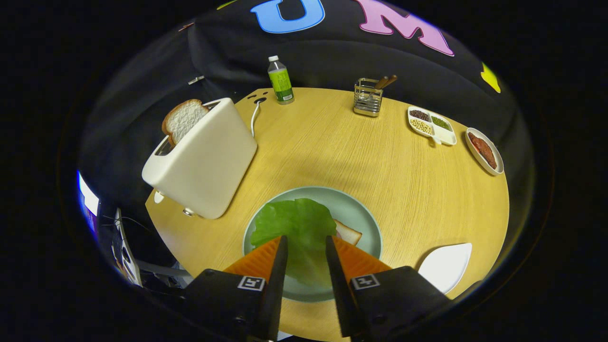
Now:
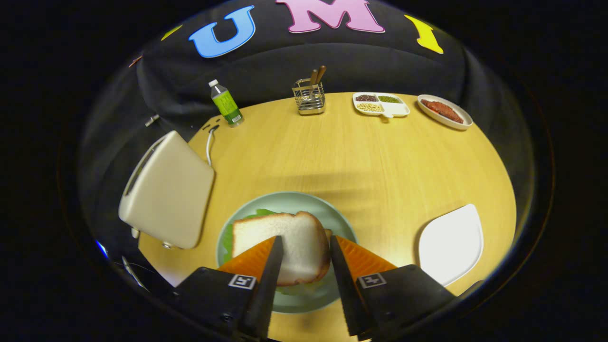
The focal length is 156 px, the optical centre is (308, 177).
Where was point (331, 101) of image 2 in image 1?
[386, 108]
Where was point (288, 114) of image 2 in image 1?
[341, 108]
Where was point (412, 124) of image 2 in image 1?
[454, 155]
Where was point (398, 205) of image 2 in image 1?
[419, 227]
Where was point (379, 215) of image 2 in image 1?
[401, 231]
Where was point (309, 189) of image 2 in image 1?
[350, 190]
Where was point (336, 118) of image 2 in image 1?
[388, 127]
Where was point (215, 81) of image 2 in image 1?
[276, 57]
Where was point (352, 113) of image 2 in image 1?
[404, 127]
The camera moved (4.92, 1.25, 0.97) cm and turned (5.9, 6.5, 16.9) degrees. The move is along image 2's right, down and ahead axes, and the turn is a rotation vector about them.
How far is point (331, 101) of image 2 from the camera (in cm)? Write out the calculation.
In image 1: (386, 108)
Lens distortion: too large to triangulate
Depth by eye ≈ 45.3 cm
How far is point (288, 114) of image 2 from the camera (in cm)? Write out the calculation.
In image 1: (341, 108)
Lens distortion: too large to triangulate
Depth by eye ≈ 44.9 cm
